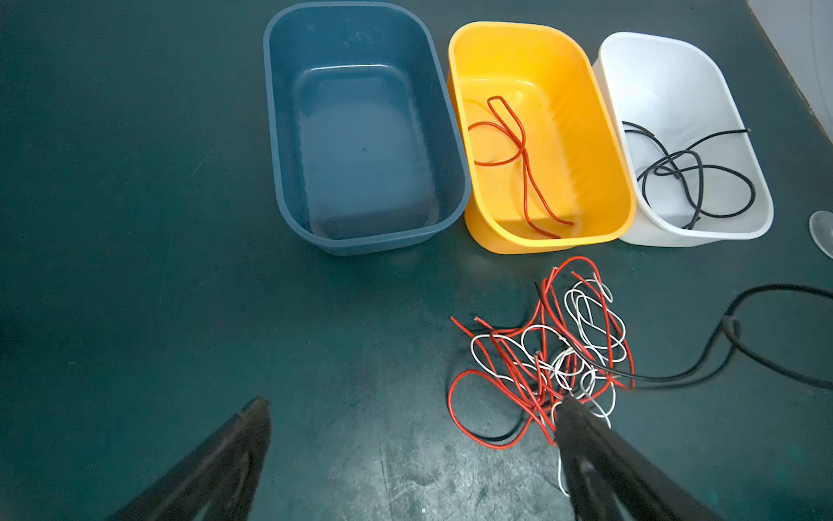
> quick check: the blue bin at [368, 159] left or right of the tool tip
Left
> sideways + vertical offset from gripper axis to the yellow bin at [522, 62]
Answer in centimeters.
Right by 13.6 centimeters; up by 12.2 centimeters
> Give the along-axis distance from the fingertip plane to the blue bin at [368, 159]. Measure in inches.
10.5 inches
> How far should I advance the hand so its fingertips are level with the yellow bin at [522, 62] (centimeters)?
35.7 centimeters
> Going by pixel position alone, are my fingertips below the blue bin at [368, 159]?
Yes
